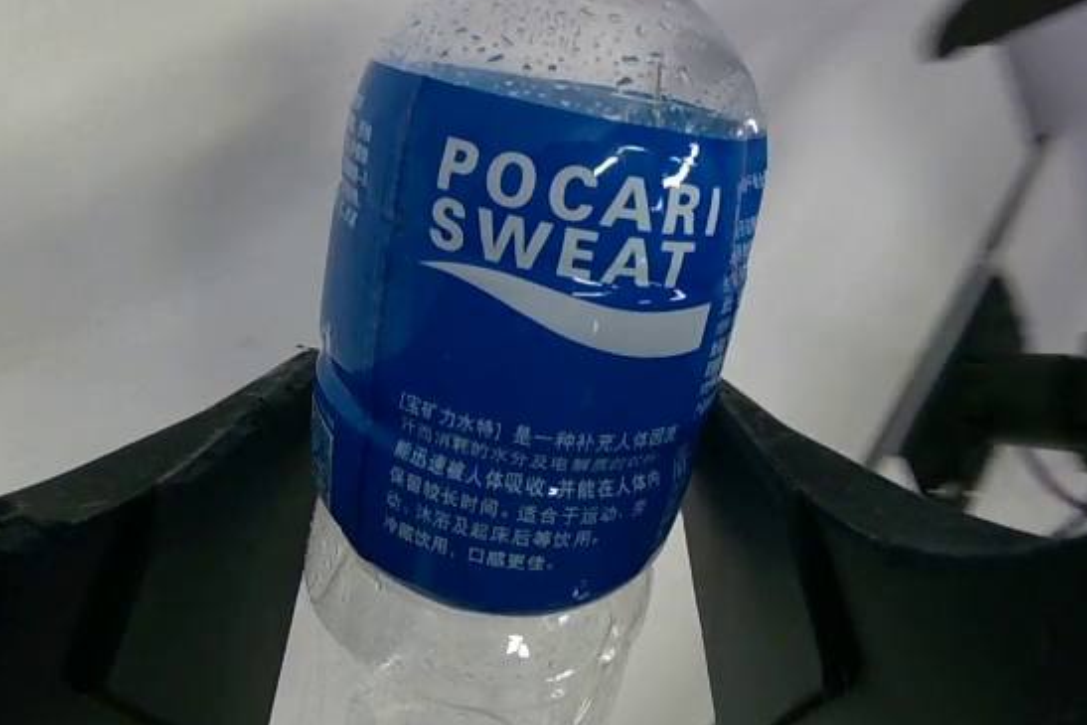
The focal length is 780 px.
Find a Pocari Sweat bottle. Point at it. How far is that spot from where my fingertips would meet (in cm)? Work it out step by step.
Where the fingertips would meet: at (500, 378), depth ≈ 14.9 cm
Pocari Sweat bottle: at (557, 153), depth ≈ 8.8 cm
Forward = object depth − fingertip depth = 8.8 − 14.9 = -6.1 cm
Right of the fingertips ≈ 0.9 cm
Down from the fingertips ≈ -3.2 cm
Total distance = √(forward² + right² + down²) = √((-6.1)² + 0.9² + (-3.2)²) = 6.9 cm
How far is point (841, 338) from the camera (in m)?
0.456
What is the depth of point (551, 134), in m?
0.087
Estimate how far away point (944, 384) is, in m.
0.508
